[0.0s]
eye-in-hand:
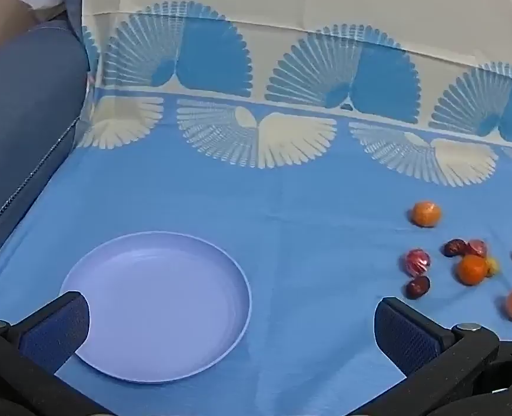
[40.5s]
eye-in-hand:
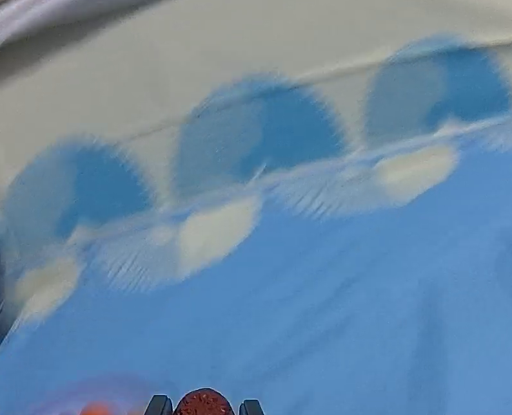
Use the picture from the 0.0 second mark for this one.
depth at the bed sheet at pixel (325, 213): 595 mm
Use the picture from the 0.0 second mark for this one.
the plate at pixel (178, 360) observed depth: 402 mm
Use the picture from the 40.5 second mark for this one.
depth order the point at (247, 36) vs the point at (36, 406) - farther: The point at (247, 36)
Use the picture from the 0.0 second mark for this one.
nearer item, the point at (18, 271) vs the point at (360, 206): The point at (18, 271)
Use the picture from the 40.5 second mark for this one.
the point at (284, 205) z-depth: 695 mm
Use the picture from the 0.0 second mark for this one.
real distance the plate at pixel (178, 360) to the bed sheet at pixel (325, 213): 291 mm
